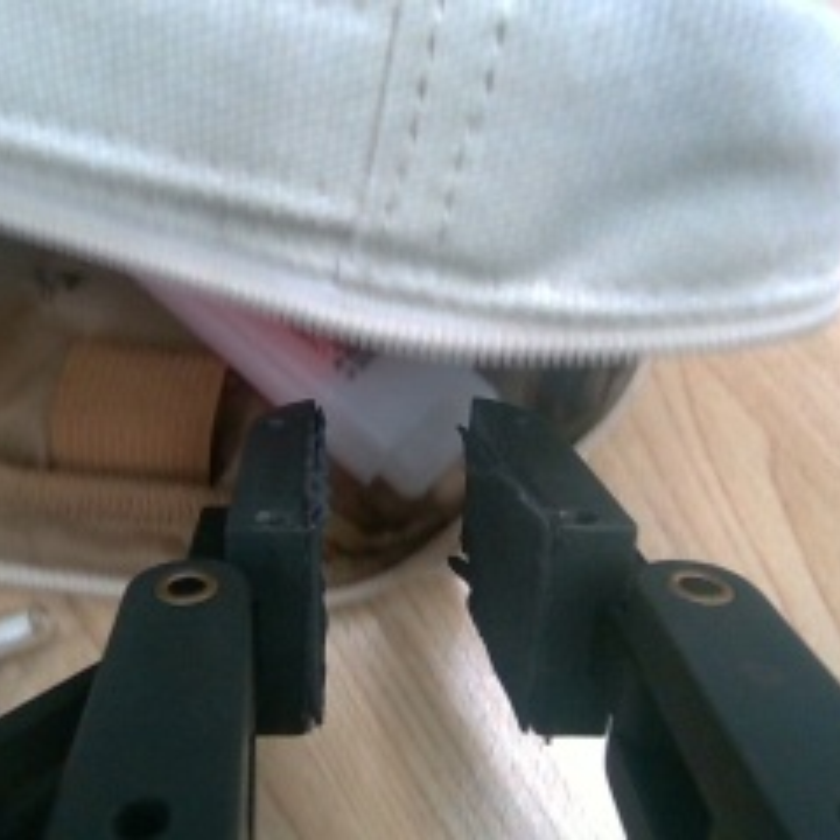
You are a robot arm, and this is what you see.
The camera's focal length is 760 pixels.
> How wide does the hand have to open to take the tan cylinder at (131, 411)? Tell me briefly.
About 1.7 centimetres across.
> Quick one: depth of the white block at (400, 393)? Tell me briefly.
Close to 10.3 centimetres.
